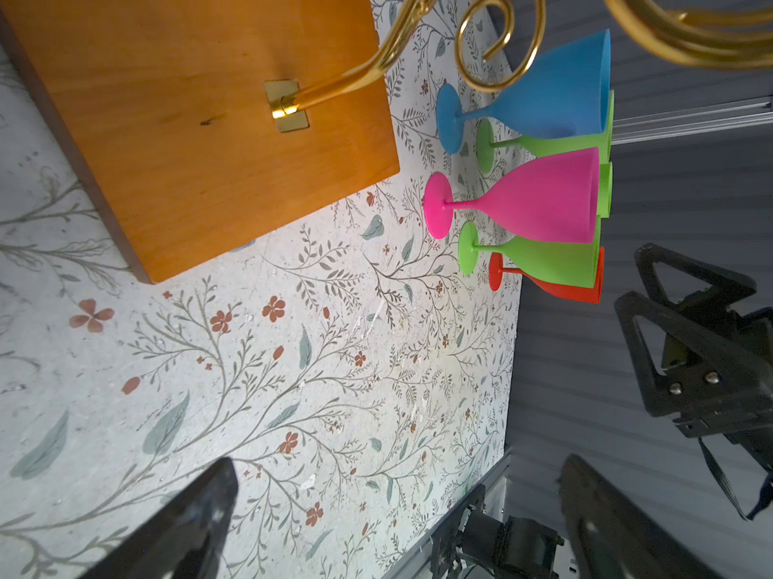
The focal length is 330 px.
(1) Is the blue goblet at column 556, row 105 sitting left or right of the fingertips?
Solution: Right.
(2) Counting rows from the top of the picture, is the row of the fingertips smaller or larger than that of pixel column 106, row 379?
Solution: Larger.
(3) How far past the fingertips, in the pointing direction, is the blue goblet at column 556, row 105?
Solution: 29 cm.
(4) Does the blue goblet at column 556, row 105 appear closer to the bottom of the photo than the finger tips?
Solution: No.
